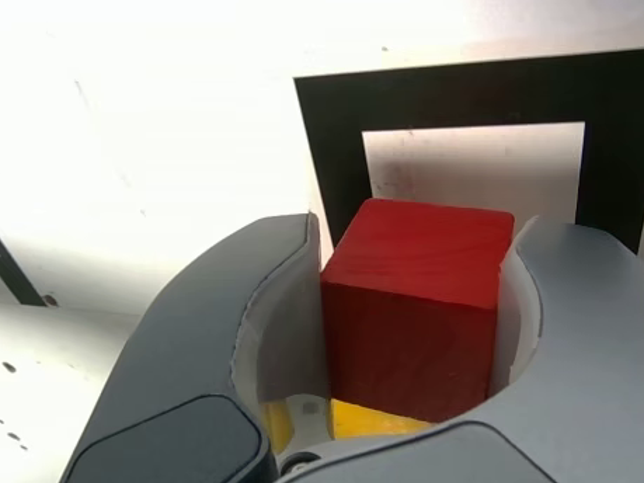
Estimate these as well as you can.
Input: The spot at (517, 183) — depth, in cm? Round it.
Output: About 16 cm
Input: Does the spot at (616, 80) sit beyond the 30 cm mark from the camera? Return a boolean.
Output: False
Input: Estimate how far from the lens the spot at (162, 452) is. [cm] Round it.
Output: About 7 cm
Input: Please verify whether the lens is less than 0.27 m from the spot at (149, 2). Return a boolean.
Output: True
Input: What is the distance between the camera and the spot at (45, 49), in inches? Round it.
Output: About 7 in
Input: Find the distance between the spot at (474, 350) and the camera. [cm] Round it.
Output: About 11 cm
